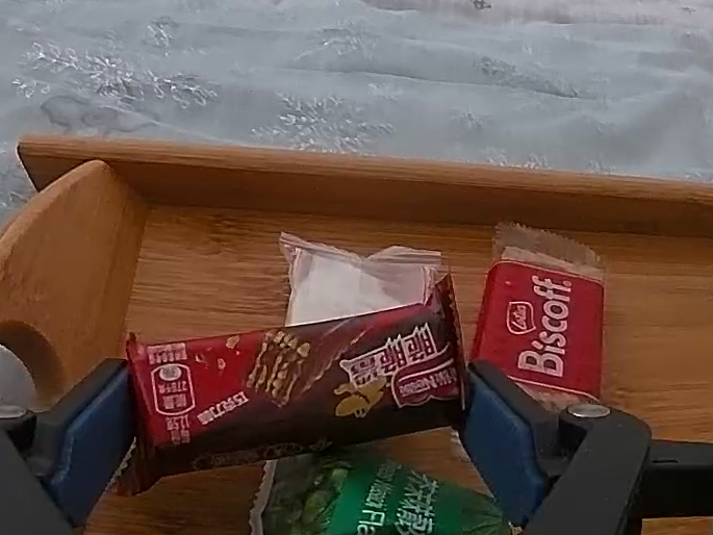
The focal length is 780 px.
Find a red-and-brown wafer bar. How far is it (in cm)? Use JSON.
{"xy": [300, 390], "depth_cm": 14.2}
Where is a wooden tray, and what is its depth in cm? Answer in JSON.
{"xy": [477, 182], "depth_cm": 24.0}
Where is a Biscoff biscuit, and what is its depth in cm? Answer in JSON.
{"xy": [544, 328], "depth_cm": 20.0}
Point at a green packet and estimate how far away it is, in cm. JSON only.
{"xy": [378, 520], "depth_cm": 12.9}
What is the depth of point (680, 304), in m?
0.222
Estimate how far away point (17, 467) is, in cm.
8.4
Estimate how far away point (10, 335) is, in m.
0.167
